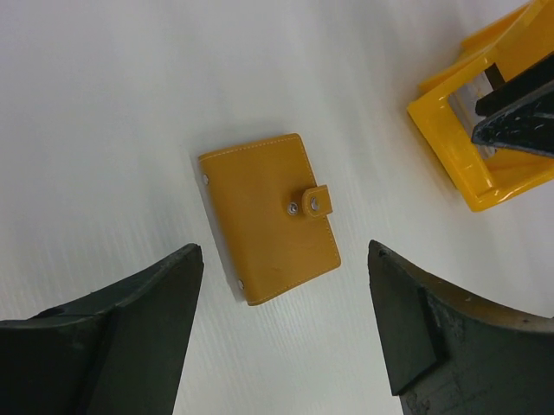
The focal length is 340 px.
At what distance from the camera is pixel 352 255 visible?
276 millimetres

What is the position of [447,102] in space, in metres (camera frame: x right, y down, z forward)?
(0.140, -0.090, 0.284)

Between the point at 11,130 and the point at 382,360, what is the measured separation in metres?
0.303

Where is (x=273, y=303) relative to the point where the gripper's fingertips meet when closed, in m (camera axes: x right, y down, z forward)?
(-0.007, 0.049, 0.093)

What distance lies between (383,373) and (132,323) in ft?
0.850

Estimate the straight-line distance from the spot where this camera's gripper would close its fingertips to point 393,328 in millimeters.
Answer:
56

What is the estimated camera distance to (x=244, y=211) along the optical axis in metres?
0.221

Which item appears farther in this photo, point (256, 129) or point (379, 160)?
point (379, 160)

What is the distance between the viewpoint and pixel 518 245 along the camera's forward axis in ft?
1.243

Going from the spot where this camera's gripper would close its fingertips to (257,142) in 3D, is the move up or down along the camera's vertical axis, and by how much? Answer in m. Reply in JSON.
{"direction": "up", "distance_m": 0.064}

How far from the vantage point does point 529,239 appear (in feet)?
1.277

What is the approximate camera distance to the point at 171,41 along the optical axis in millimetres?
223

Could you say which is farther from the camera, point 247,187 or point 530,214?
point 530,214

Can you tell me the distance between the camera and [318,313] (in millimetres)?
258

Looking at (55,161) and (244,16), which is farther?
(244,16)

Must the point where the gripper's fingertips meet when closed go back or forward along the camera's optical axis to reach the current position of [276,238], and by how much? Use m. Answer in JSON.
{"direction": "forward", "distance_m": 0.080}

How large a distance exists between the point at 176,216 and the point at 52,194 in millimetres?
69

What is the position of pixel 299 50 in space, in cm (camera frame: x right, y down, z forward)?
(1.5, -12.6, 26.8)

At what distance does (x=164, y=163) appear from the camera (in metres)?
0.216

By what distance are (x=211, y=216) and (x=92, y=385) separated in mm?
163

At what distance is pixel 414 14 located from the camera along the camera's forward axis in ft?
1.083

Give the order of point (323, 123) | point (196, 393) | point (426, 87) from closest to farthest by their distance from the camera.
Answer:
point (196, 393)
point (323, 123)
point (426, 87)

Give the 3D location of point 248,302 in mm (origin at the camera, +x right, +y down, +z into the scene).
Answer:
(-21, 62, 221)

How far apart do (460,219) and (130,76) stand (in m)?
0.317

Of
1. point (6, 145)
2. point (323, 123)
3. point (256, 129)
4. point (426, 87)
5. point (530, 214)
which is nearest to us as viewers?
point (6, 145)

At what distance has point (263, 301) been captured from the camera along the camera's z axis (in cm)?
22.1

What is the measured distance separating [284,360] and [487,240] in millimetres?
256
